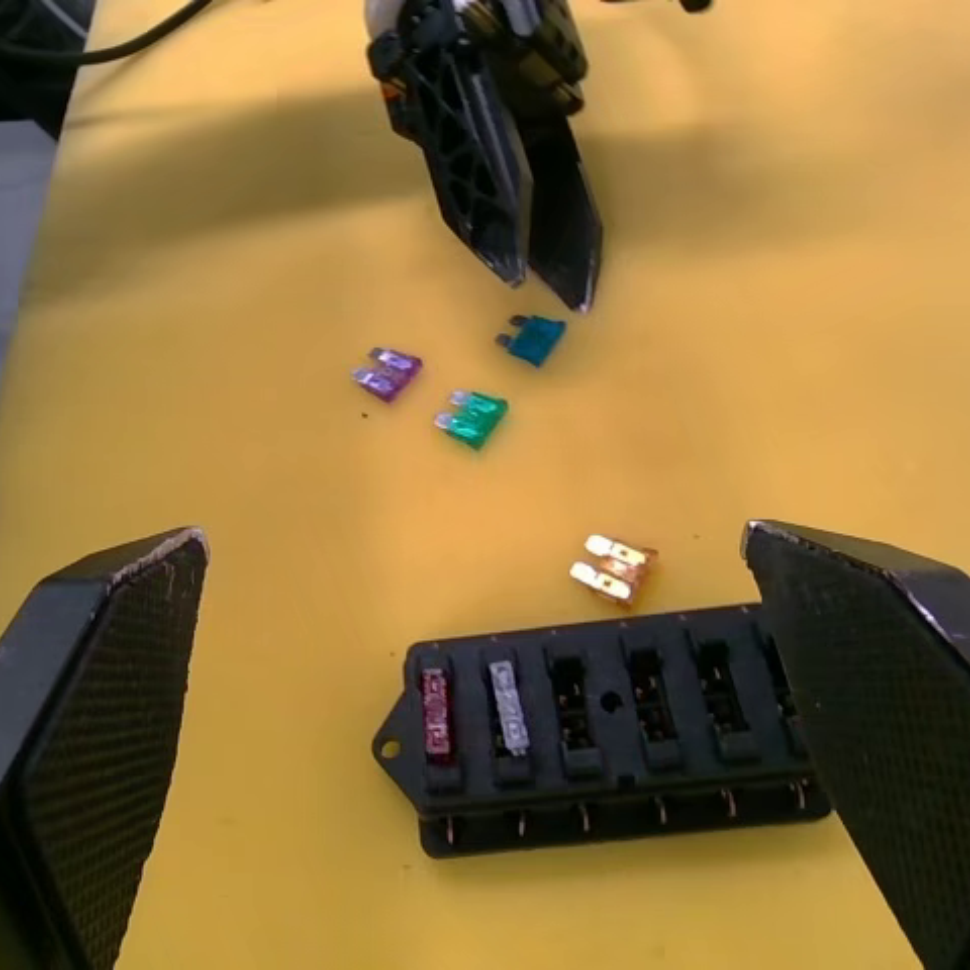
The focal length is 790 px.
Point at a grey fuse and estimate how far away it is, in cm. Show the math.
Pixel: (508, 708)
Edge pixels: (500, 661), (519, 756)
Apparent span = sqrt((519 - 500)^2 + (756 - 661)^2) = 97 px
Real span: about 2.0 cm
Distance = focal length * real span / apparent span = 790 * 2.0 / 97 = 16.3 cm
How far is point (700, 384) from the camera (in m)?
0.24
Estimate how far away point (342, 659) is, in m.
0.20
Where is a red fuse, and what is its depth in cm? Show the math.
Pixel: (433, 714)
Edge pixels: (434, 667), (438, 762)
Apparent span = sqrt((438 - 434)^2 + (762 - 667)^2) = 95 px
Real span: about 2.0 cm
Distance = focal length * real span / apparent span = 790 * 2.0 / 95 = 16.6 cm
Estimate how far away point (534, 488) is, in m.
0.23
